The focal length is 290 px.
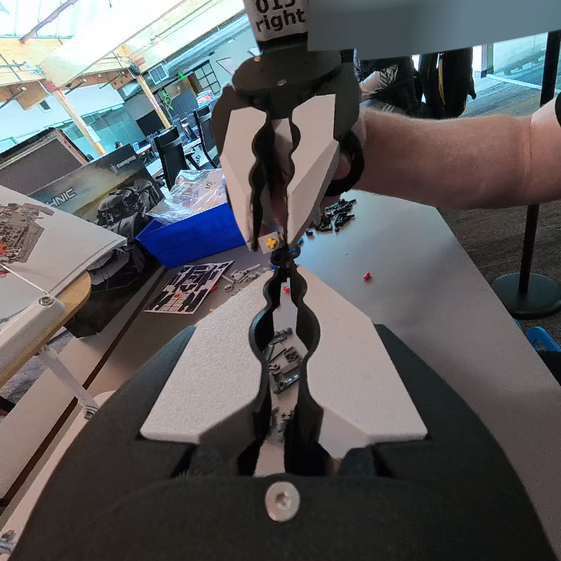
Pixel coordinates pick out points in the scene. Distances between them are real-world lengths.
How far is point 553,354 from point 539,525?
533mm

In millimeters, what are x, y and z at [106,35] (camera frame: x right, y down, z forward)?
(-2918, -4085, 5255)

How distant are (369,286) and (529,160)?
21.5cm

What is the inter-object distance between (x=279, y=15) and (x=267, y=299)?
19.2 cm

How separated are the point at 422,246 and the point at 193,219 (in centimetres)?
43.7

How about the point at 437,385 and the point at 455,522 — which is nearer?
the point at 455,522

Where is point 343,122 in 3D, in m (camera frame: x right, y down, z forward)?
(0.035, -0.085, 0.164)

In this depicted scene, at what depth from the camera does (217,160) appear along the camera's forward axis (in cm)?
342.8

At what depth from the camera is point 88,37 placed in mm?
5254

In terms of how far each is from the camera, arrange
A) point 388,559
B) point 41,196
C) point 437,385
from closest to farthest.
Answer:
point 388,559 < point 437,385 < point 41,196

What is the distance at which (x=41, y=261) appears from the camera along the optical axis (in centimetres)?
32.9

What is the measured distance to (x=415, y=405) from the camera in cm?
6.7

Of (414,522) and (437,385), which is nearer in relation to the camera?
(414,522)

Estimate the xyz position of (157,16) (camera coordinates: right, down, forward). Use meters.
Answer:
(-2.013, -4.324, 5.157)

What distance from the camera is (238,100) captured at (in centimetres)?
19.8

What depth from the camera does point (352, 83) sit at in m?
0.179

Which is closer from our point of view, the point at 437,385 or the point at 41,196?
the point at 437,385

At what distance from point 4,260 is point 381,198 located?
0.557m

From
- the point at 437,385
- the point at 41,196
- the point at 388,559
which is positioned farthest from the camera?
the point at 41,196

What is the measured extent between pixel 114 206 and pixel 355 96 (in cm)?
65.0

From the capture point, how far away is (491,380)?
23.2 centimetres

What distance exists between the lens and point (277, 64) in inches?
7.93

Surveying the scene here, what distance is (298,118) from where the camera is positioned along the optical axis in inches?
6.85
